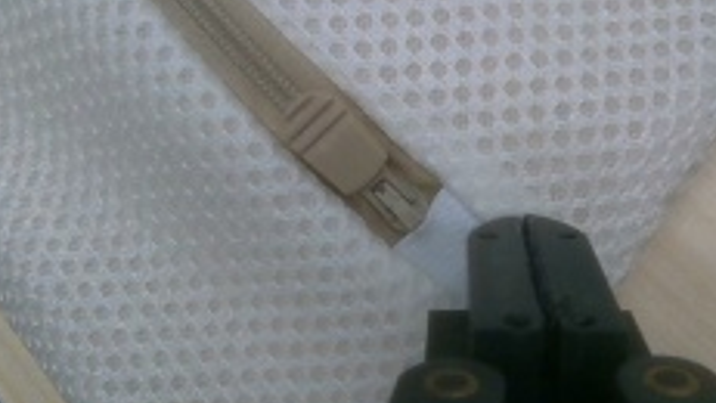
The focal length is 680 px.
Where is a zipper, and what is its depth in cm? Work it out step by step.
Pixel: (308, 113)
Edge pixels: (205, 57), (256, 7)
Apparent size = sqrt((256 - 205)^2 + (57 - 7)^2) = 71 px
Physical size ≈ 1.2 cm
Distance = focal length * physical size / apparent size = 680 * 1.2 / 71 = 11.5 cm
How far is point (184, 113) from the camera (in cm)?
11.4
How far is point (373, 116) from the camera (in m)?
0.115
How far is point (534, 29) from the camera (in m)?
0.114
